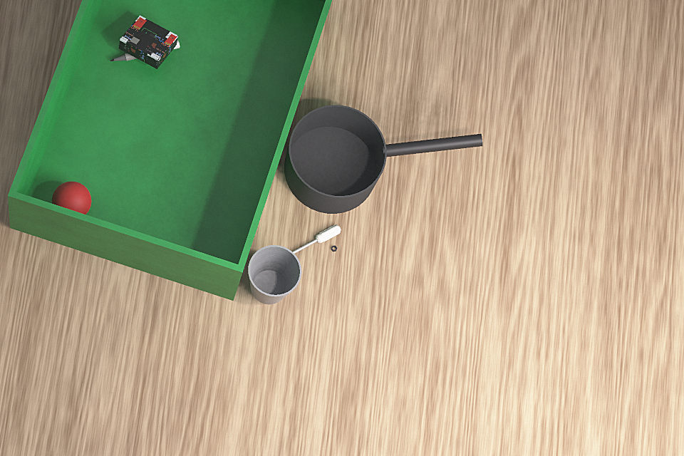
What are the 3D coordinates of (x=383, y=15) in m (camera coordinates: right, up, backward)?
(0.076, 0.387, -3.486)

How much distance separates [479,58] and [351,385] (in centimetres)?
66.1

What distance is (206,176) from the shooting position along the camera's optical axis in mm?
3339

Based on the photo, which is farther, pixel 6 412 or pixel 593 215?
pixel 593 215

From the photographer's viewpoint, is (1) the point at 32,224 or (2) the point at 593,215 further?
(2) the point at 593,215

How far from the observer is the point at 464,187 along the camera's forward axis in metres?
3.404

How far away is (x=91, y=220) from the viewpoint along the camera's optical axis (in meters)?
3.110

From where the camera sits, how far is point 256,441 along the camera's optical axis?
126.33 inches

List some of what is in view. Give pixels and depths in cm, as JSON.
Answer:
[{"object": "box", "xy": [148, 42], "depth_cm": 334.6}, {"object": "screwdriver", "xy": [322, 236], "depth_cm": 332.0}]

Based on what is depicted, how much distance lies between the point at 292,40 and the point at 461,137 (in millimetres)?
371

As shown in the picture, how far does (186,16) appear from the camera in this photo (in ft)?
11.245

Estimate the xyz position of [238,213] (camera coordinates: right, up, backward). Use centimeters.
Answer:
(-18.0, 2.5, -332.6)

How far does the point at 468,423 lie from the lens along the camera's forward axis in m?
3.270

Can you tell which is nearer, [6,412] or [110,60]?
[6,412]

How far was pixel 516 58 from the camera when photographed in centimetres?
349.7

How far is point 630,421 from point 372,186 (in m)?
0.605

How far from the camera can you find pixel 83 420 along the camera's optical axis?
317.8 centimetres

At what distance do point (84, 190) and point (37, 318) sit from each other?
0.755 ft
